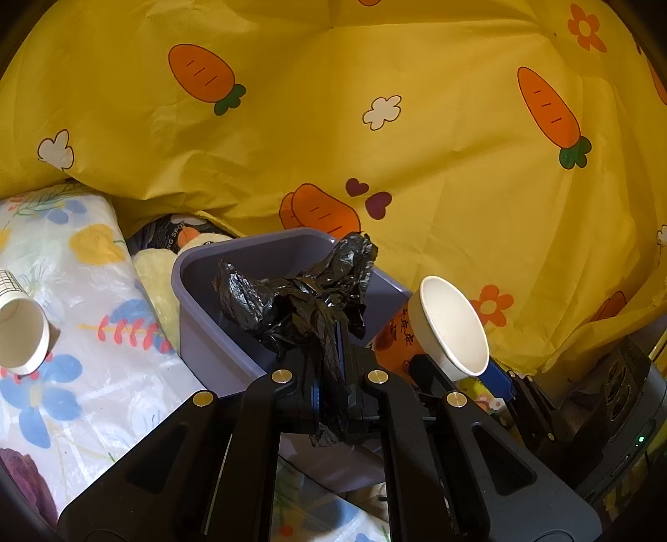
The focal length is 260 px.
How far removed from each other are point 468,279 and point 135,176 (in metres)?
0.556

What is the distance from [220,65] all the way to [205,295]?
357mm

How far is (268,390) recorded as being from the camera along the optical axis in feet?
0.226

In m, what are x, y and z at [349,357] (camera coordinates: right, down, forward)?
(0.007, 0.033, 0.087)

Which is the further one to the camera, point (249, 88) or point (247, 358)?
point (249, 88)

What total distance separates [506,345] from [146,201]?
2.158 ft

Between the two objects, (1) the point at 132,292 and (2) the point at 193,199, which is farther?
(2) the point at 193,199

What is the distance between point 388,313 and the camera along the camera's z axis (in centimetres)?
31.8

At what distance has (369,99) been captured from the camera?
0.337 m

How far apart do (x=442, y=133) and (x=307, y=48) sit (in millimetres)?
288

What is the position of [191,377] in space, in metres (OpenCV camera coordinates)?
(-0.112, 0.089, 0.167)

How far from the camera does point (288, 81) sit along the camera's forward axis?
1.201ft

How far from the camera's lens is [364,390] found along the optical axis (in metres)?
0.075

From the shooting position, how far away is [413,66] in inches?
11.31

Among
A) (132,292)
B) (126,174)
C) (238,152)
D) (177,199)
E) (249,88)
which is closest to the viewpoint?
(132,292)

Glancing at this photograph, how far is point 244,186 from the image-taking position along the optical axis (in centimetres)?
47.6

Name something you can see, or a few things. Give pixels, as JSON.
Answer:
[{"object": "floral plastic cover", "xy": [84, 375]}, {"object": "crumpled black plastic bag", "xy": [309, 292]}, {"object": "purple bin", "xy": [200, 334]}]

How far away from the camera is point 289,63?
1.128 ft
